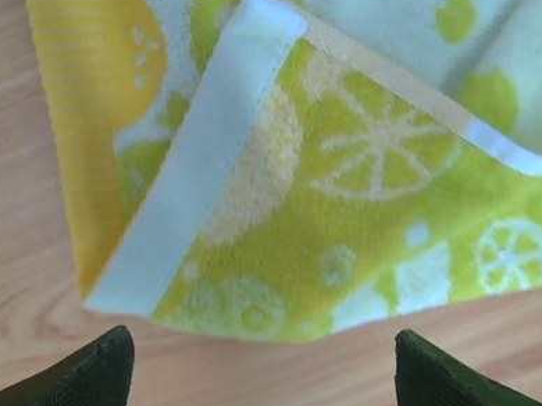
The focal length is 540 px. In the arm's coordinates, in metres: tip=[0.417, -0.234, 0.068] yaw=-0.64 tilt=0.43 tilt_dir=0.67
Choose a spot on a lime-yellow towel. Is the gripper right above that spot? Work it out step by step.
Lime-yellow towel: at (323, 135)
Spot straight below the gripper: (247, 272)
Offset right in the image ≈ 0.025 m
Offset up in the image ≈ 0.046 m
Image right, in the arm's axes = (cos(yaw), sin(yaw)) = (cos(-0.64), sin(-0.64)) = (0.802, -0.597)
Image up, in the arm's axes = (-sin(yaw), cos(yaw)) = (0.597, 0.802)
Move = offset right × image right + offset up × image up = 0.025 × (0.802, -0.597) + 0.046 × (0.597, 0.802) = (0.048, 0.022) m
Goal = tip + move = (0.417, -0.234) + (0.048, 0.022) = (0.465, -0.212) m
Length of the move = √(0.048² + 0.022²) = 0.053 m
Lined up (within 0.02 m)? 0.053 ≥ 0.02, so no
